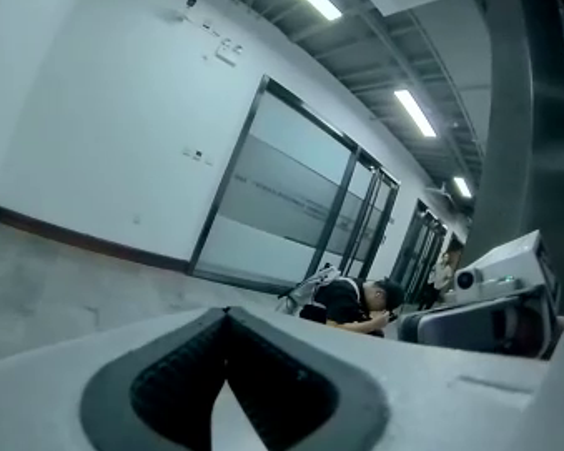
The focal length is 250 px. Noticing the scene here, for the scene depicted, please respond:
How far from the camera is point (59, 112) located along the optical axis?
157.8 cm

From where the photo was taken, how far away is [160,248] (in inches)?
100.71

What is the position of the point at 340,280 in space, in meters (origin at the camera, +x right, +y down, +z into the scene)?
(0.431, 0.406, 1.885)

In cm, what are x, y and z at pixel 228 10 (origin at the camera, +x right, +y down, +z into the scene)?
(-53.5, -255.1, 228.9)

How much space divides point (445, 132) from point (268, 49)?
10.123 feet

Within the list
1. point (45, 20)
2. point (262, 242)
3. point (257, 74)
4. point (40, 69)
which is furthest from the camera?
point (262, 242)

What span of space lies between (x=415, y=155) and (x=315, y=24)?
379.0 cm

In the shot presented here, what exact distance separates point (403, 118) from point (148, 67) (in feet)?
13.373

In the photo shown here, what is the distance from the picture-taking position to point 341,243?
4532mm

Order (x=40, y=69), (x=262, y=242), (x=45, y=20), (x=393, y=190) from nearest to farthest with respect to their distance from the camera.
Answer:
(x=45, y=20) → (x=40, y=69) → (x=262, y=242) → (x=393, y=190)

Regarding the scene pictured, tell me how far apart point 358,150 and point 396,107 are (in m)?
0.966

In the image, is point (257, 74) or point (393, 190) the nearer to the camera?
point (257, 74)

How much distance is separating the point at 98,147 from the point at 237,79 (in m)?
1.744

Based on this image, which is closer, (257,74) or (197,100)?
(197,100)

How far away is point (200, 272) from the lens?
114.34 inches

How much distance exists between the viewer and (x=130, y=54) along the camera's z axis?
5.971 ft

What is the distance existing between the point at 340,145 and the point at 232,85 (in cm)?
207.8

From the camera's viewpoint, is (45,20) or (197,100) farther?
(197,100)

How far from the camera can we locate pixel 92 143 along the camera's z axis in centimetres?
185.5

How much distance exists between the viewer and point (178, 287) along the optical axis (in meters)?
2.396

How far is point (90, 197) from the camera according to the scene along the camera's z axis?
197.2cm

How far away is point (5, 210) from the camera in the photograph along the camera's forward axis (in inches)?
57.60

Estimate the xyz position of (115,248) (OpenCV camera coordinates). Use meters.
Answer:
(-1.681, 0.291, 2.231)
